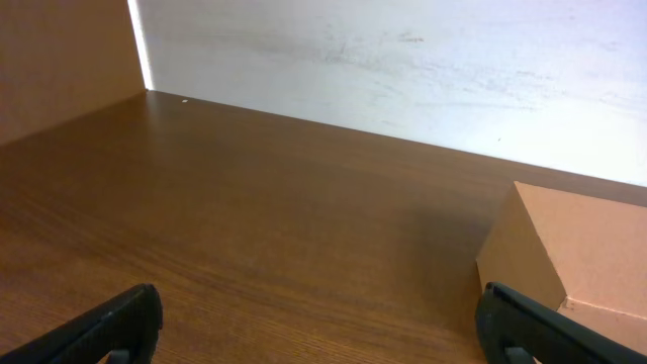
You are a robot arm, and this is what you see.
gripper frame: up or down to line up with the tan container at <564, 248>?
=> down
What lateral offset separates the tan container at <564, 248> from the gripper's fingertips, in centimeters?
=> right 16.6 centimeters
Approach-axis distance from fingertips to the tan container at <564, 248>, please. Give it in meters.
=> around 0.111 meters
